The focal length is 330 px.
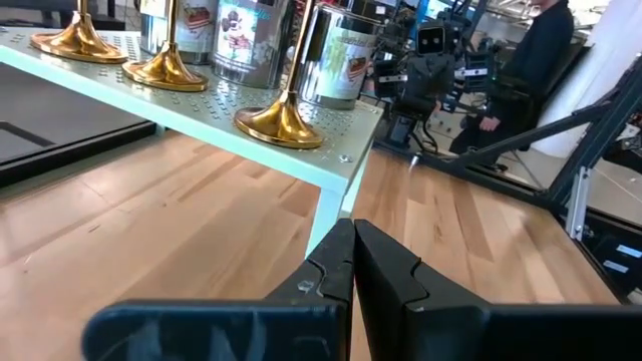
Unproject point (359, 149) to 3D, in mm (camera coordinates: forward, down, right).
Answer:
(255, -26, 29)

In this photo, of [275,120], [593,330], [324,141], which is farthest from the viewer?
[324,141]

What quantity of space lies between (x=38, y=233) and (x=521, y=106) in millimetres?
1857

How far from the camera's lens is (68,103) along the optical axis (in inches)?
90.49

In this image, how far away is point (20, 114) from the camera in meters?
2.005

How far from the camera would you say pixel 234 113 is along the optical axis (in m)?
0.249

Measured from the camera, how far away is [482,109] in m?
1.732

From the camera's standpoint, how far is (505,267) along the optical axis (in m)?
0.456

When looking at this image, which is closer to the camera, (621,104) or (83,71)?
(83,71)

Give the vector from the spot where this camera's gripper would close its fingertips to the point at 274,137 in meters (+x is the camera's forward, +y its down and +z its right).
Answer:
(0.105, -0.049, -0.042)

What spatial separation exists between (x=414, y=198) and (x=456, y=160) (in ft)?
0.731

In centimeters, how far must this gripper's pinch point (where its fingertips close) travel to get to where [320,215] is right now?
10.7

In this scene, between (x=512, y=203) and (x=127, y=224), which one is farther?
(x=512, y=203)

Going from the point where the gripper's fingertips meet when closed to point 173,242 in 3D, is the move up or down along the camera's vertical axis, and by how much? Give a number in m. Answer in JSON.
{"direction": "down", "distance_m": 0.040}

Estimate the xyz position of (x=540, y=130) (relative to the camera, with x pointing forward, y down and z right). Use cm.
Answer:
(65.9, -10.7, 44.4)

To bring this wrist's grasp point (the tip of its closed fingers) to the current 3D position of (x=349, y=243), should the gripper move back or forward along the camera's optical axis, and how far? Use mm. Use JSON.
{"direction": "back", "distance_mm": 24}

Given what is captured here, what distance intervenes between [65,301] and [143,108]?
6.26 inches

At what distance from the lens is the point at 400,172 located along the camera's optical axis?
0.659 m

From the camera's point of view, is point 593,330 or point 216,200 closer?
point 593,330

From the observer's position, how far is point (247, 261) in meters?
0.332

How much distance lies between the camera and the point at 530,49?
1.568 metres

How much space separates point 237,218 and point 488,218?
17.56 inches

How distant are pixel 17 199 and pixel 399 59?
549 millimetres

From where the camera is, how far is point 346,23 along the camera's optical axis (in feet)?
0.993

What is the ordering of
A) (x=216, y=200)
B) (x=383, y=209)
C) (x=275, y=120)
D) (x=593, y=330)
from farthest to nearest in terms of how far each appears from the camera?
(x=383, y=209), (x=216, y=200), (x=275, y=120), (x=593, y=330)

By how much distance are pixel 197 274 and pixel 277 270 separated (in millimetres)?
77

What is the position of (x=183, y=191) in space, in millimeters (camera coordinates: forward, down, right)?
(404, 10, -174)
